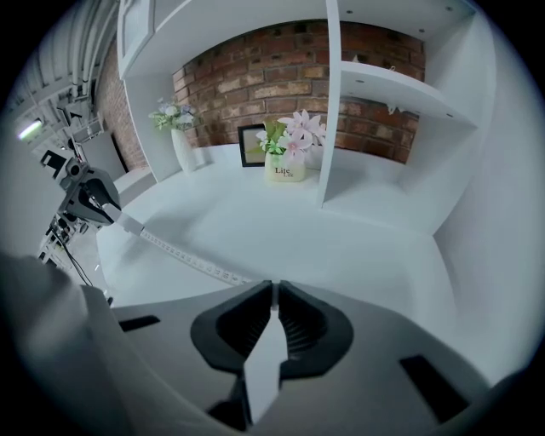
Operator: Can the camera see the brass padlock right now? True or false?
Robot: False
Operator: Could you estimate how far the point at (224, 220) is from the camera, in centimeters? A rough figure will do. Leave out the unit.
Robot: 25
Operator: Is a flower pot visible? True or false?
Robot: True
